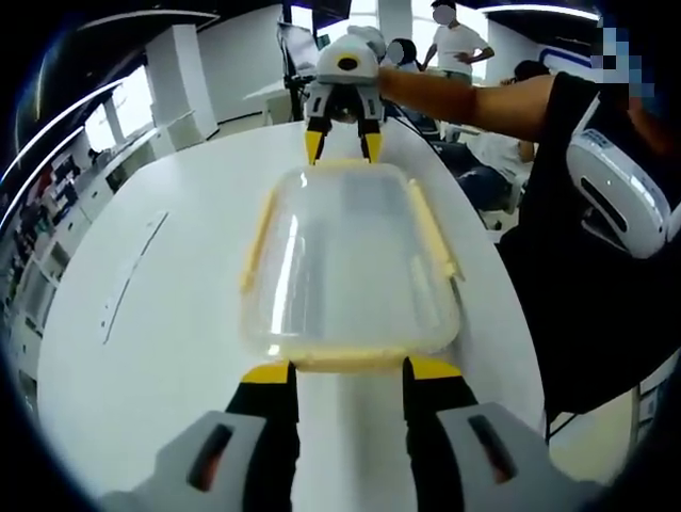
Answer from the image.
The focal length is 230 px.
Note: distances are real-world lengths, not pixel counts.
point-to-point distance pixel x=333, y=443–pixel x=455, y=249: 25.0 centimeters.
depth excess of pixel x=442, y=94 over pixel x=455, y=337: 11.5 centimeters.
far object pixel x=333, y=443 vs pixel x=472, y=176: Pixel x=472, y=176.
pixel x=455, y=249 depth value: 25.4 centimeters.
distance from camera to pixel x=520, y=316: 18.5 centimeters.
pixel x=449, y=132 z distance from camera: 106.1 centimeters.
